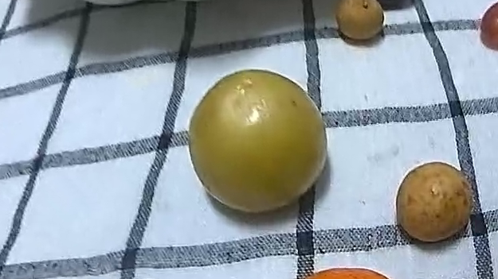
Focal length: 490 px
The picture puts the yellow-green fruit at (258,137) at a depth of 15.0 centimetres.
Straight-line distance, the yellow-green fruit at (258,137) to the checked cloth at (23,180): 11.9 centimetres.
From the lens, the checked cloth is about 19.2 centimetres away.
The width across the yellow-green fruit at (258,137) works out to 4.5 centimetres.
